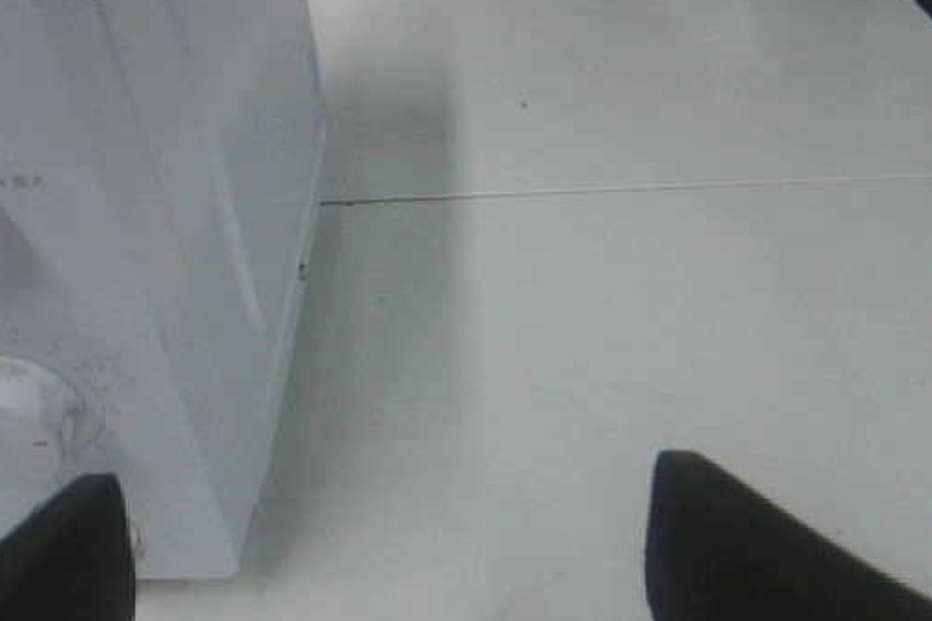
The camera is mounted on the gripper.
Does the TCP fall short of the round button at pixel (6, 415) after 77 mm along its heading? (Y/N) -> Y
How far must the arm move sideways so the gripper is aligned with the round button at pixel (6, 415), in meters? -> Around 0.091 m to the left.
